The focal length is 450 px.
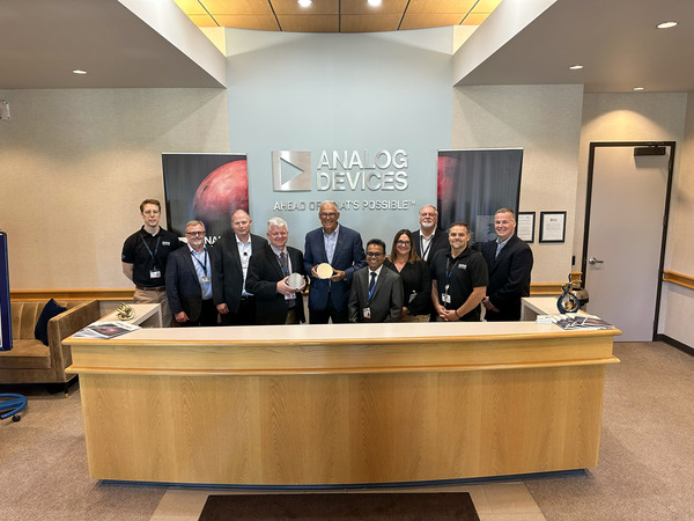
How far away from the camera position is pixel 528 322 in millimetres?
3000

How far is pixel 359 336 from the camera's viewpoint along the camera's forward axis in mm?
2676

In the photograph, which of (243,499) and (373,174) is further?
(373,174)

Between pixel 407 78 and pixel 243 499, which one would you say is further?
pixel 407 78

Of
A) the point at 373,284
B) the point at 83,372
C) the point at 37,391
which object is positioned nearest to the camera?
the point at 83,372

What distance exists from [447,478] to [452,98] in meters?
3.86

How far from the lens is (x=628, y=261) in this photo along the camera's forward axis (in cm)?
567

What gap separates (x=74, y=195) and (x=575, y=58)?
5248mm

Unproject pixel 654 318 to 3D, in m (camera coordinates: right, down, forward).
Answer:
(3.95, 0.75, 5.79)

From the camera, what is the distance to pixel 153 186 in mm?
5027

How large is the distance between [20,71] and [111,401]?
332 cm

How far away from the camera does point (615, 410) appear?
157 inches

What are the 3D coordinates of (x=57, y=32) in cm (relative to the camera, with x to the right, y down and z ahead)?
(-202, -158, 313)

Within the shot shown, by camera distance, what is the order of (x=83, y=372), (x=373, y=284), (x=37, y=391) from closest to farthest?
(x=83, y=372) → (x=373, y=284) → (x=37, y=391)

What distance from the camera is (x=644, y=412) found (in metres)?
3.94

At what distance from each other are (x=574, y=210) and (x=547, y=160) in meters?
0.65

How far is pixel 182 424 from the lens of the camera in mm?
2732

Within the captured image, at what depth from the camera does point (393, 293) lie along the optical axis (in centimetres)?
364

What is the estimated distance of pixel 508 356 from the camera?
107 inches

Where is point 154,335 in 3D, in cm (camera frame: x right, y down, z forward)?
(-119, 46, 278)

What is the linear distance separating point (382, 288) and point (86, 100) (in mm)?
3895

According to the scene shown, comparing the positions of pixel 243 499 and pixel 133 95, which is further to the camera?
pixel 133 95

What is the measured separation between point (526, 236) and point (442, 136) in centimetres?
150
